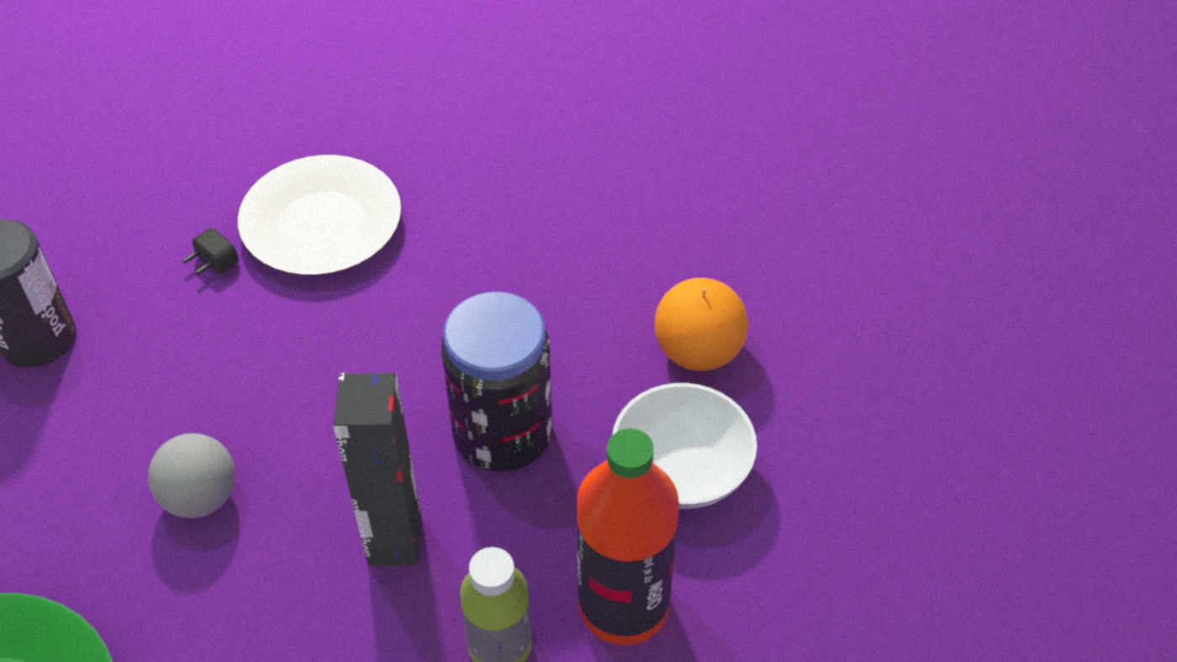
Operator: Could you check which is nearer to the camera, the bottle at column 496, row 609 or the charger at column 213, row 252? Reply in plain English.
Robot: The bottle is closest.
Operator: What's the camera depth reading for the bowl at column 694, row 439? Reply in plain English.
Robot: Roughly 117.3 centimeters from the viewpoint.
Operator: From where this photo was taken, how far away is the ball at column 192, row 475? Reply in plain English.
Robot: Roughly 108.6 centimeters.
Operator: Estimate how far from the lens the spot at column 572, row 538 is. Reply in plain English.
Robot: Estimated at 112.1 centimeters.
